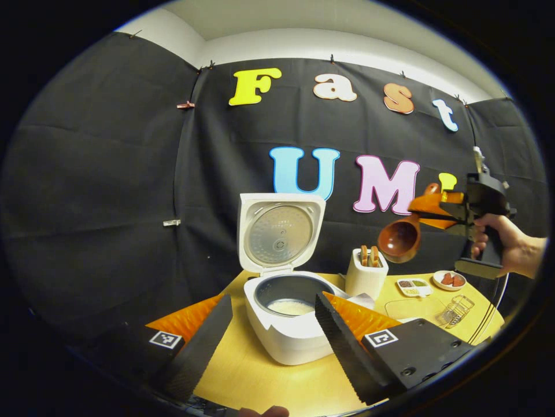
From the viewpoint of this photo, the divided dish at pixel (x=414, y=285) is 0.560 m away.
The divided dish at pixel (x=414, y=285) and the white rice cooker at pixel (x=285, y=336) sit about 0.682 m from each other.
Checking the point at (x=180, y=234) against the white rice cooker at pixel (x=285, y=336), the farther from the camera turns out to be the point at (x=180, y=234).
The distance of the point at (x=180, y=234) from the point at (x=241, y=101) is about 0.854 m.
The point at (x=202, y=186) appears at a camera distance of 0.868 m.
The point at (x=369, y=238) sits 0.806 m from the camera.
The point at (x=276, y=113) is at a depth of 0.804 m.
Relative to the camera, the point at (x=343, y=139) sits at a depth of 0.782 m.
